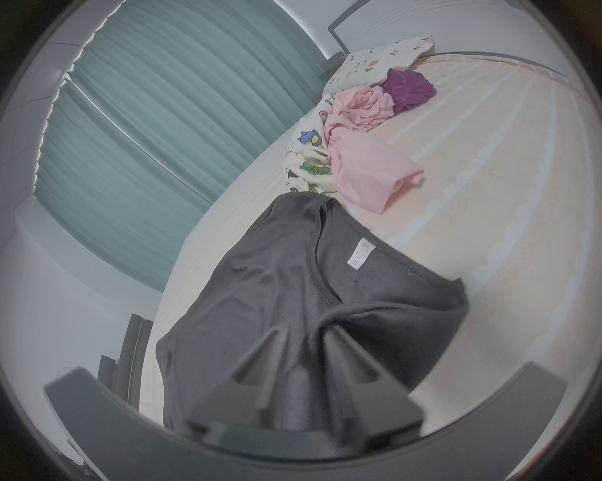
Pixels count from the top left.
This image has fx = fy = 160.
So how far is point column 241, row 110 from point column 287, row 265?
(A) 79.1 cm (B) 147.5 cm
(B) 147.5 cm

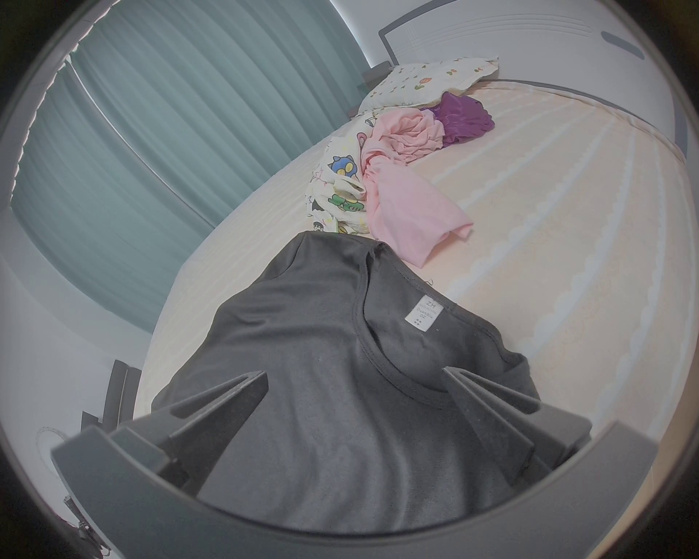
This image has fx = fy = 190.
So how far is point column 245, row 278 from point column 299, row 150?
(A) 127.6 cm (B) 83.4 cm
(A) 127.6 cm

